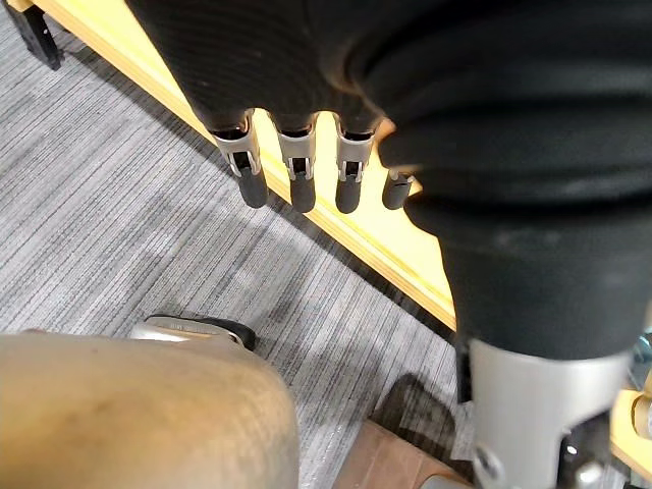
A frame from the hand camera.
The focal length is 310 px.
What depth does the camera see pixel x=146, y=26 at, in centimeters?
6.0
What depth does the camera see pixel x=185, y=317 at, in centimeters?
50.9
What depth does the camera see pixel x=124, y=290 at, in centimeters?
48.4
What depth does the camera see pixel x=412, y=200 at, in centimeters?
6.8
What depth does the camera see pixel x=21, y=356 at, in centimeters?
9.9
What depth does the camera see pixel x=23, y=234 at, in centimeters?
44.8
